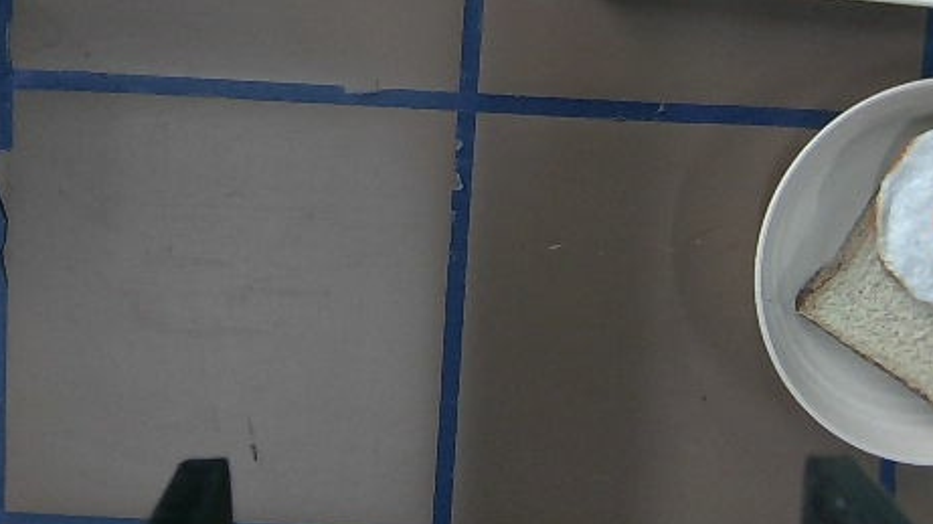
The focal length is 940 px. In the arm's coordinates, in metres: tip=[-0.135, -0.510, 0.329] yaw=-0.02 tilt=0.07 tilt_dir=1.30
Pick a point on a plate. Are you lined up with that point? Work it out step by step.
Plate: pixel (838, 395)
Going straight down, the gripper lands at: (454, 229)
Error right in the image ≈ 0.199 m
Error up in the image ≈ -0.089 m
Image right, in the arm's axes = (cos(yaw), sin(yaw)) = (cos(-0.02), sin(-0.02)) = (1.000, -0.020)
Image up, in the arm's axes = (-sin(yaw), cos(yaw)) = (0.020, 1.000)
Move = error right × image right + error up × image up = 0.199 × (1.000, -0.020) + (-0.089) × (0.020, 1.000) = (0.197, -0.093) m
New position = tip + move = (-0.135, -0.510) + (0.197, -0.093) = (0.062, -0.603) m
Distance to move = √(0.197² + (-0.093)²) = 0.218 m
Lined up (within 0.02 m)? 0.218 ≥ 0.02, so no
